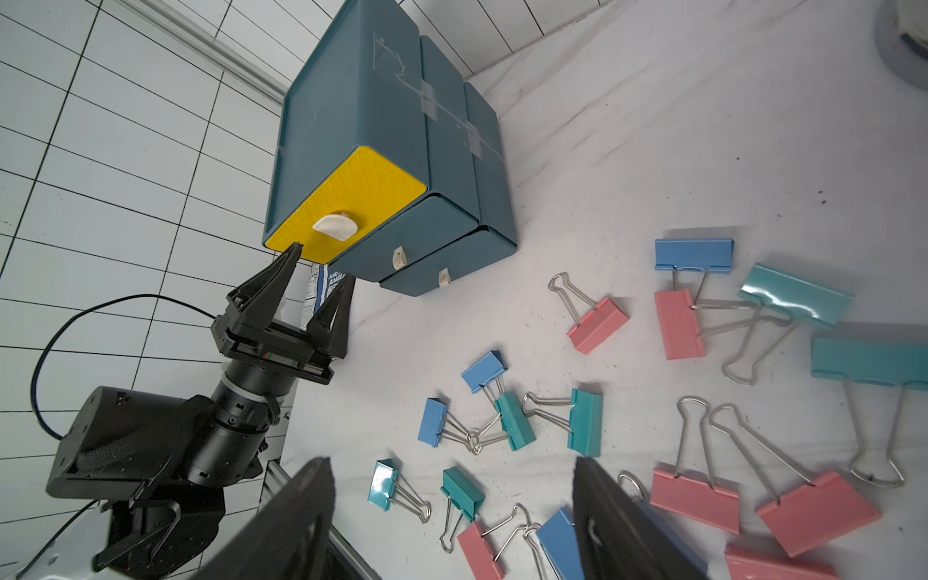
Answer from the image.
Operator: From the wrist camera's view, on which side of the gripper, right or left, could another object sit while sharing the pink binder clip at (684, 496)'s side?
Robot: Right.
Operator: Would the pink binder clip at (684, 496) be right of centre in a horizontally flipped copy of this image?
Robot: No.
